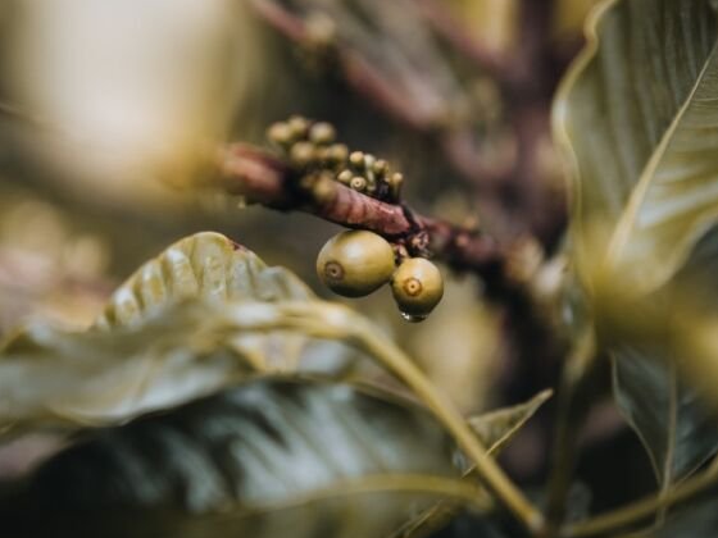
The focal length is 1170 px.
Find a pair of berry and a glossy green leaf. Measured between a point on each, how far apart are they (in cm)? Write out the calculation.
Pair of berry: at (378, 269), depth ~ 20.8 cm
Glossy green leaf: at (126, 365), depth ~ 17.7 cm
Gap across the image ~ 4.1 cm
Depth gap = 20.8 - 17.7 = 3.1 cm
Total distance = sqrt(gap across the image**2 + depth gap**2) = sqrt(4.1**2 + 3.1**2) = 5.1 cm
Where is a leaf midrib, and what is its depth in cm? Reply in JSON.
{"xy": [657, 159], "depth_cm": 20.5}
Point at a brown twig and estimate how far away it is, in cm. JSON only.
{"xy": [364, 214], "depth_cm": 21.4}
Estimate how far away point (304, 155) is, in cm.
21.3
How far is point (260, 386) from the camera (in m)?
0.202
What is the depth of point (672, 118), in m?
0.212
